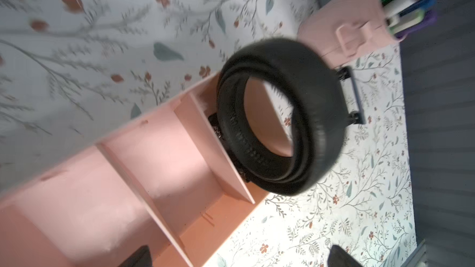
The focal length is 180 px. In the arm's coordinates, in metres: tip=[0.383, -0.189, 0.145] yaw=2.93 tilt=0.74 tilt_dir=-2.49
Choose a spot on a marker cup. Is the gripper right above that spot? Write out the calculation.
Marker cup: pixel (344, 27)
Going straight down, the gripper lands at: (181, 207)
Error right in the image ≈ 0.191 m
Error up in the image ≈ 0.217 m
Image right, in the arm's axes = (cos(yaw), sin(yaw)) = (cos(2.93), sin(2.93)) = (-0.978, 0.210)
Image up, in the arm's axes = (-sin(yaw), cos(yaw)) = (-0.210, -0.978)
Move = error right * image right + error up * image up = 0.191 * (-0.978, 0.210) + 0.217 * (-0.210, -0.978) = (-0.232, -0.172) m
New position = tip + move = (0.383, -0.189) + (-0.232, -0.172) = (0.151, -0.361) m
Length of the move = sqrt((-0.232)^2 + (-0.172)^2) = 0.289 m
Lined up (within 0.02 m)? 0.289 >= 0.02, so no
